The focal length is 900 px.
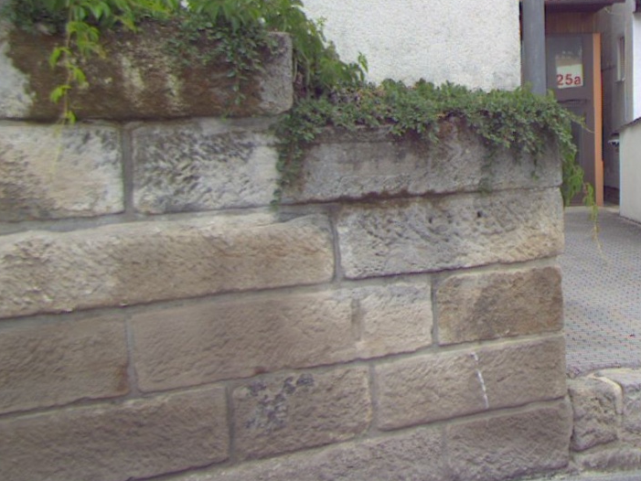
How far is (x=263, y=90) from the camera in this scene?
137 inches

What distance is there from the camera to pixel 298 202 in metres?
3.58

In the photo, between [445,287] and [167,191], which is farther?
[445,287]

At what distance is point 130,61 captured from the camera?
10.9 feet

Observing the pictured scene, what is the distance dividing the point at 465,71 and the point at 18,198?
79.4 inches

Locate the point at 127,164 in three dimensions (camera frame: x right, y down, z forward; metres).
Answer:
(-0.68, -0.27, 3.35)

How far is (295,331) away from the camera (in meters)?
3.58

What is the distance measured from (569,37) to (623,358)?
51.3ft

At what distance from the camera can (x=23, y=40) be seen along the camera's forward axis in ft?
10.4

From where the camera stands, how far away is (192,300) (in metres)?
3.44

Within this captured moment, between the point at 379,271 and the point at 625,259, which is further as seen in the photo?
the point at 625,259

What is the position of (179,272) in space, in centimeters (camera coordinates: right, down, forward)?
(-51, 11, 344)

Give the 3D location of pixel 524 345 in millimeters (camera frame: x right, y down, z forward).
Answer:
(914, 448, 3960)

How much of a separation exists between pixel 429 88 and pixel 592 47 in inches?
722

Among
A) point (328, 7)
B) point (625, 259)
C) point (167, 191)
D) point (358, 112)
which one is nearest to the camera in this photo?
point (167, 191)

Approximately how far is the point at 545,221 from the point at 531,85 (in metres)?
0.69

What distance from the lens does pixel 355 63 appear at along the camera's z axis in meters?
4.07

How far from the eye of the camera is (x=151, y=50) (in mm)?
3332

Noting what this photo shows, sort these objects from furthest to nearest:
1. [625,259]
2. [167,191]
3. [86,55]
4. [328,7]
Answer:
[625,259]
[328,7]
[167,191]
[86,55]

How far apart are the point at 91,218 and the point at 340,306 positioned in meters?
1.02

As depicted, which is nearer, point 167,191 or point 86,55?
point 86,55

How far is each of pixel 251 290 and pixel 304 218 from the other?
34cm

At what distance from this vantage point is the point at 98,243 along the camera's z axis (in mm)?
3337
